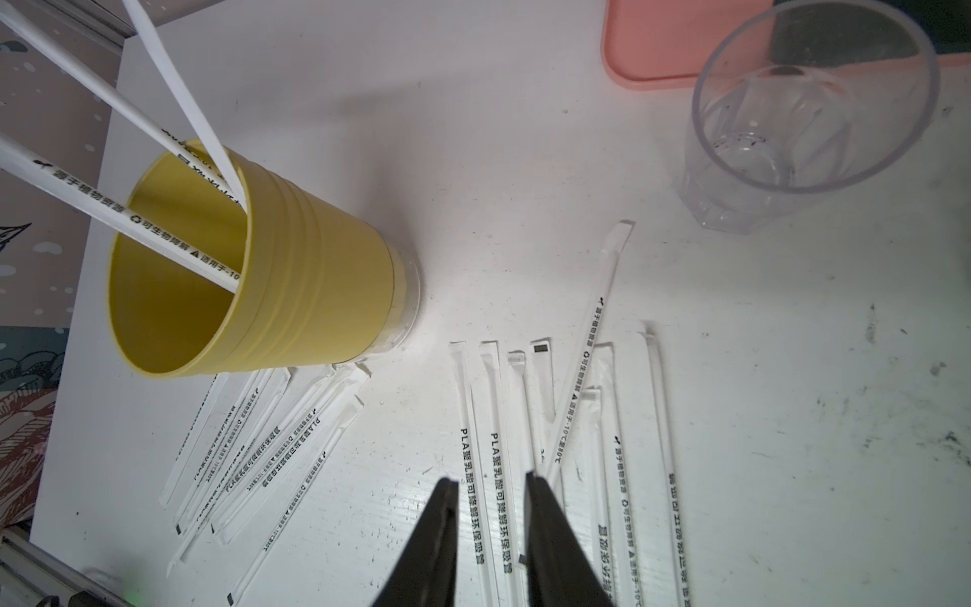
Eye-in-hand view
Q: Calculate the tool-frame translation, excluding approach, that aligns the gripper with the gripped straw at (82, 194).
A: It's 21.1 centimeters left and 5.5 centimeters up.
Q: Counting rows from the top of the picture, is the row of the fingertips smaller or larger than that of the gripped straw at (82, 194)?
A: The row number is larger for the fingertips.
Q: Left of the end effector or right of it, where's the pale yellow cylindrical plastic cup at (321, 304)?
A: Left!
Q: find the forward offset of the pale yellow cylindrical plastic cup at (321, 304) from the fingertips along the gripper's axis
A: 10.9 centimeters in the pointing direction.
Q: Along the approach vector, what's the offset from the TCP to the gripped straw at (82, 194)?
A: About 11.5 centimeters, forward only.
